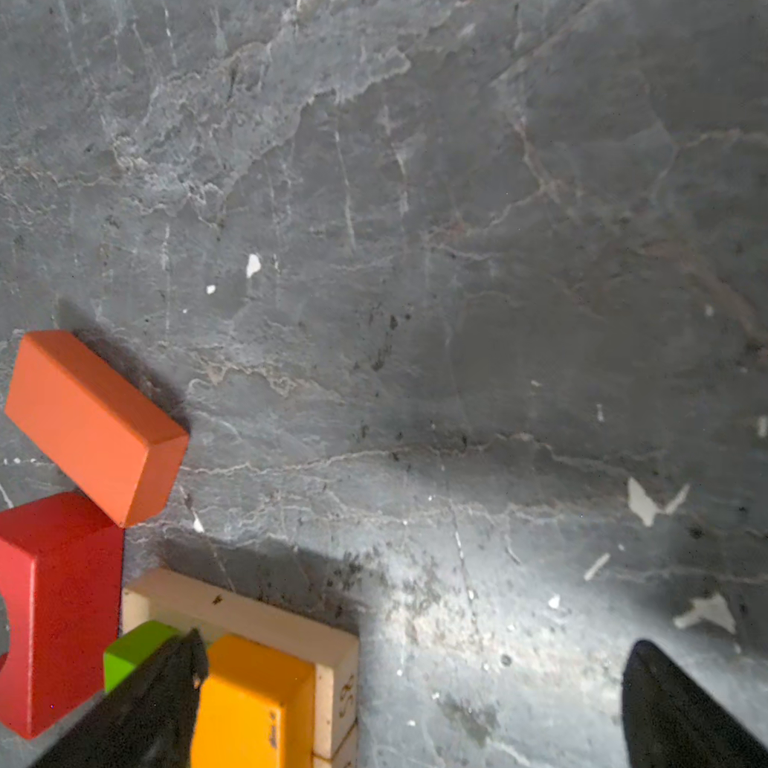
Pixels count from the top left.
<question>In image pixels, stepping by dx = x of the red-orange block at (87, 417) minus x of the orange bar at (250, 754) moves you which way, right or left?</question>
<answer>left</answer>
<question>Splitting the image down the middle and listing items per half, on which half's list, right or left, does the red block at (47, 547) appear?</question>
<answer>left</answer>
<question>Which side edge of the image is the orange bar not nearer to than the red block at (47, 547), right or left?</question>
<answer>left</answer>
